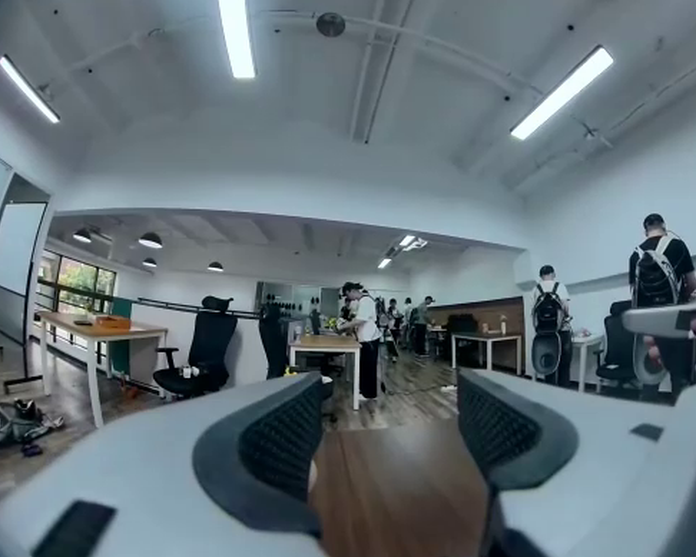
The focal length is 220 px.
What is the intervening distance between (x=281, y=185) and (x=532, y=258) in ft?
12.317

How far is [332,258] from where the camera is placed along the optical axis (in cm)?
540.2

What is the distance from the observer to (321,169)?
8.373 ft

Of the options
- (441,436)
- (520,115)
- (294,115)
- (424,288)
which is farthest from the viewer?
(424,288)

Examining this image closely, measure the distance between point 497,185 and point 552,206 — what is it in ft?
3.088

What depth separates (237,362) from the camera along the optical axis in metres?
2.061

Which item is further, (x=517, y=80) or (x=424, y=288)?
(x=424, y=288)

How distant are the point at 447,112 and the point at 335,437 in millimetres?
3090

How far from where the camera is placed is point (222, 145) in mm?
2493

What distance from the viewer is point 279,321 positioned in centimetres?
206.6

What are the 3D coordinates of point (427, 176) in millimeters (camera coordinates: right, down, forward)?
(1072, -1429, 2675)

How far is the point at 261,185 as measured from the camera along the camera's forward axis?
2.462 m

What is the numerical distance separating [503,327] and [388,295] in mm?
2722

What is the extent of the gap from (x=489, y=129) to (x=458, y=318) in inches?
157.00

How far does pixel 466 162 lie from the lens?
103.62 inches

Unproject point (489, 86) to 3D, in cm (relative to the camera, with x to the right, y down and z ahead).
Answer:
(141.8, -208.6, 149.5)

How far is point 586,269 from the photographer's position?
174.9 cm

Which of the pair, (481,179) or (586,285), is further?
(481,179)

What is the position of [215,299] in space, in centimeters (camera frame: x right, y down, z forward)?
(-132.4, 22.0, 206.0)

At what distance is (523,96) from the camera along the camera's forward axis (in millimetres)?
1384

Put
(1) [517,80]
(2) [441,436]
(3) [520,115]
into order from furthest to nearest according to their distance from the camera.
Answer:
(3) [520,115], (1) [517,80], (2) [441,436]

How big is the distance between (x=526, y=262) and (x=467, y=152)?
1971 mm
